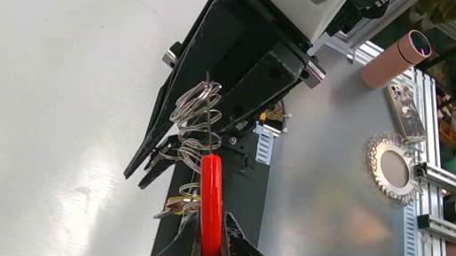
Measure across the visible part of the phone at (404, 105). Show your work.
Actual size ≈ 14.7 cm
Endpoints: (397, 84), (416, 141)
Size in pixels = √((416 - 397)² + (141 - 84)²) = 60 px
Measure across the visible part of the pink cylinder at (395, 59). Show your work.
Actual size ≈ 6.1 cm
Endpoints: (388, 48), (403, 72)
Size in pixels = √((403 - 388)² + (72 - 48)²) = 28 px
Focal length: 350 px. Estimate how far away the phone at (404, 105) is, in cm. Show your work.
Distance from the camera = focal length × actual size / size in pixels = 350 × 14.7 / 60 = 85.8 cm
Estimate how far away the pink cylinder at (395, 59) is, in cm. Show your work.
Distance from the camera = focal length × actual size / size in pixels = 350 × 6.1 / 28 = 76.2 cm
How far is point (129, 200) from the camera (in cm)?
50.9
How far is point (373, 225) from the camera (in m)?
0.693
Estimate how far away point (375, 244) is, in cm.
68.1
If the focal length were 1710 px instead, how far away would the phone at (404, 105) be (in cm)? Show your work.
Distance from the camera = focal length × actual size / size in pixels = 1710 × 14.7 / 60 = 418.9 cm
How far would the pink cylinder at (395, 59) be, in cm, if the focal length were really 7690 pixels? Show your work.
Distance from the camera = focal length × actual size / size in pixels = 7690 × 6.1 / 28 = 1675.3 cm
